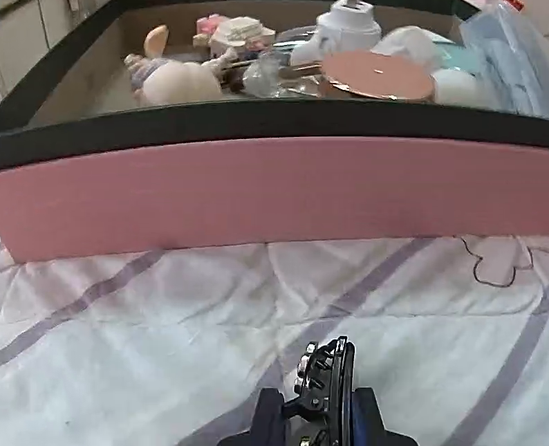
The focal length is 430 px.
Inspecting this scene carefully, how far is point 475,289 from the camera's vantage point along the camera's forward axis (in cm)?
14.8

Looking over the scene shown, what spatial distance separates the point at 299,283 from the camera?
150 mm

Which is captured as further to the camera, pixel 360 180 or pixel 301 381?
pixel 360 180

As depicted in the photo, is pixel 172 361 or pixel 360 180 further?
pixel 360 180

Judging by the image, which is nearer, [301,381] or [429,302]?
[301,381]

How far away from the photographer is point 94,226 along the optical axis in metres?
0.151

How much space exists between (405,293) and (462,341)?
2.7 cm

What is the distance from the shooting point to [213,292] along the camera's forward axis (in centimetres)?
14.6

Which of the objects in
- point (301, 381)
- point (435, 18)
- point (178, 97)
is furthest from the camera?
point (435, 18)

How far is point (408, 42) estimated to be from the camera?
19.3cm

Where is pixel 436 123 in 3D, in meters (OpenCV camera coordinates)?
(0.053, -0.035, 0.134)

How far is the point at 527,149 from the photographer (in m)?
0.139

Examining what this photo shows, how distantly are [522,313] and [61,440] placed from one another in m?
0.166

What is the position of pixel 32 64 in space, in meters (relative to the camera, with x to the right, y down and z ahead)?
(-0.664, -0.460, 0.983)

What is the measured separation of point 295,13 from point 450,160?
23.3 centimetres

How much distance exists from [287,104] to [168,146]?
4.0 cm

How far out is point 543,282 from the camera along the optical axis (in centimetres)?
15.0

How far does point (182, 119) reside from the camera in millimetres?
130

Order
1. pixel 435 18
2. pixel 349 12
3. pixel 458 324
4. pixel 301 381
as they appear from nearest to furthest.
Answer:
pixel 301 381 < pixel 458 324 < pixel 349 12 < pixel 435 18

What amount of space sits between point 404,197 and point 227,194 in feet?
0.213

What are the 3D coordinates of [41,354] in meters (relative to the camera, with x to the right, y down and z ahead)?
(-0.081, 0.041, 0.126)

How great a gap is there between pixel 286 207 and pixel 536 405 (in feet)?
0.365

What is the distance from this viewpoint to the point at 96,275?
0.153 m
